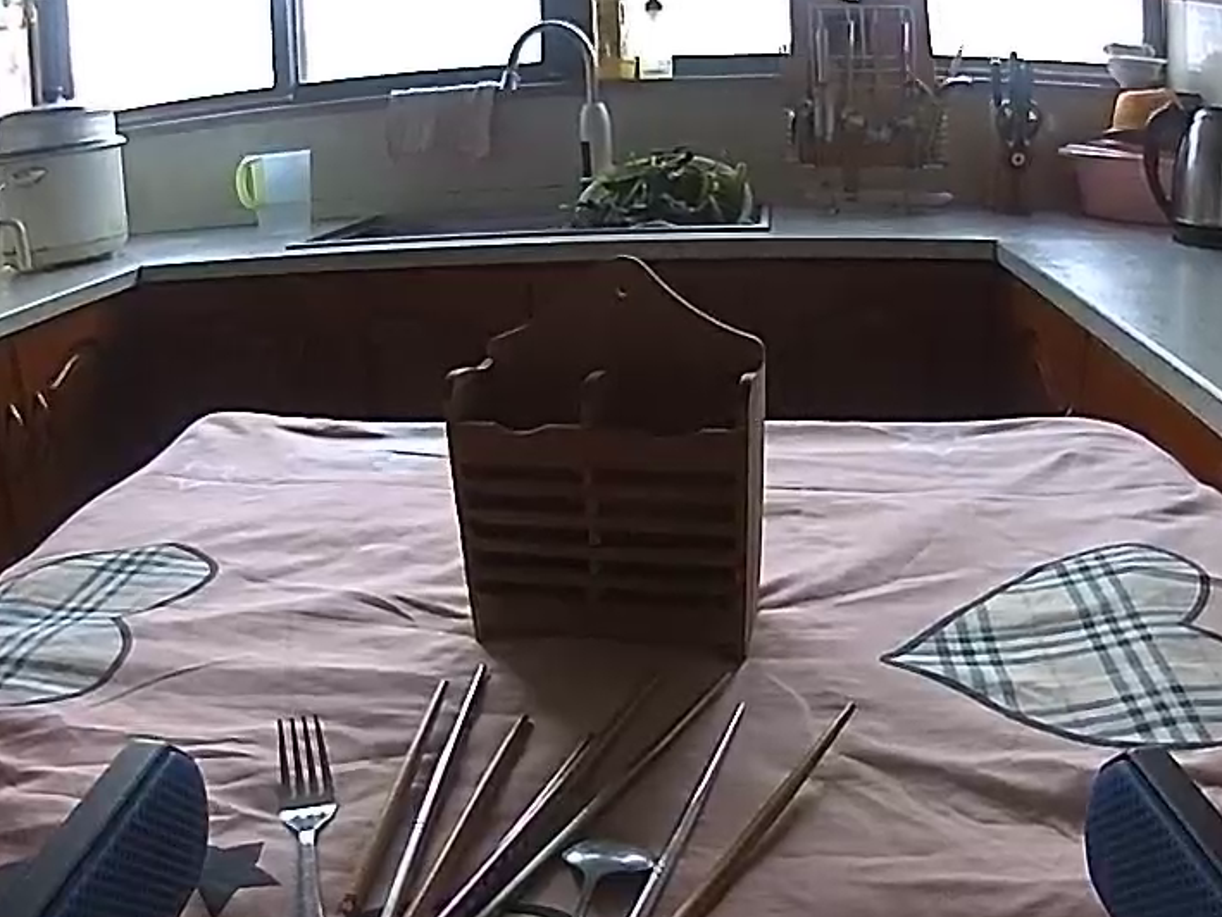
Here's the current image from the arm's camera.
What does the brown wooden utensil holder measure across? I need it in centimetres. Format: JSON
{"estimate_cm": 14.8}
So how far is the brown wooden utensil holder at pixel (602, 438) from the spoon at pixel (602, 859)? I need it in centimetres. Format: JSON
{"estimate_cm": 19.7}
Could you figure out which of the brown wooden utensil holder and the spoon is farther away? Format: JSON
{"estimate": "brown wooden utensil holder"}
